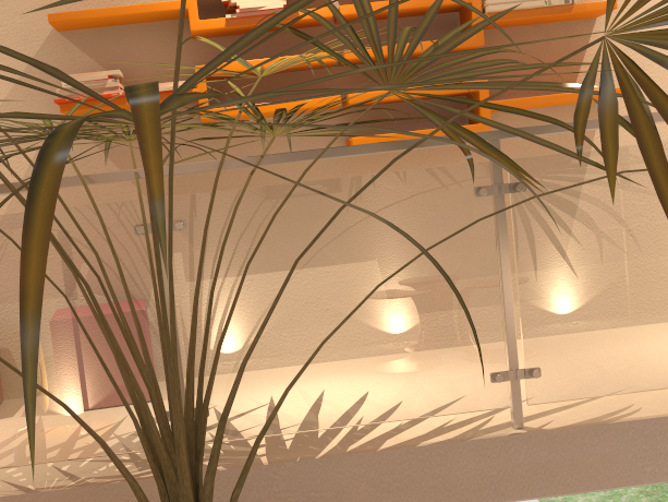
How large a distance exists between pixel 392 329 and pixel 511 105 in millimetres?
1593

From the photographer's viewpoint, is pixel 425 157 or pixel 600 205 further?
pixel 425 157

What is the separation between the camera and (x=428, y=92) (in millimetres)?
4062

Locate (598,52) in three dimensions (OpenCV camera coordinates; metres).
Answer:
(0.41, -0.31, 1.55)

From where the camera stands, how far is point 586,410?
3.09 meters

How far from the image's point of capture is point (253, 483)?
9.24ft

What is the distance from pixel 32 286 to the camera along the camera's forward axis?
0.62 metres

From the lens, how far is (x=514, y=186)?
289cm

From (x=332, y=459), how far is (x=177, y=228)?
2.69 ft

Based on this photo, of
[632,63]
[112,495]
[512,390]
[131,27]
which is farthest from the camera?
[131,27]

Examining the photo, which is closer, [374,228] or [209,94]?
[209,94]

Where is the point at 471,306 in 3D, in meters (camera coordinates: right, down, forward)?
(0.40, 0.16, 2.89)

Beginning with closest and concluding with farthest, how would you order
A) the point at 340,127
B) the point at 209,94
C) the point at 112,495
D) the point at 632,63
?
the point at 209,94 < the point at 340,127 < the point at 632,63 < the point at 112,495

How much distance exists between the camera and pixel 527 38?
14.2 feet

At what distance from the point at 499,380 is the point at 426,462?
33 cm

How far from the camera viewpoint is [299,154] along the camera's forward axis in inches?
111

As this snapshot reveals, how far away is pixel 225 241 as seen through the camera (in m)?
2.45

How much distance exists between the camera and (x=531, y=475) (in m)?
2.92

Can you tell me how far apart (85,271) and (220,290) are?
1.30 ft

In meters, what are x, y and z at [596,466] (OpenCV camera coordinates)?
(0.78, 0.65, 2.94)

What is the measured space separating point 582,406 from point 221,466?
1.18m

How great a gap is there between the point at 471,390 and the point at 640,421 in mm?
513

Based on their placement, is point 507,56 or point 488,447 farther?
point 507,56
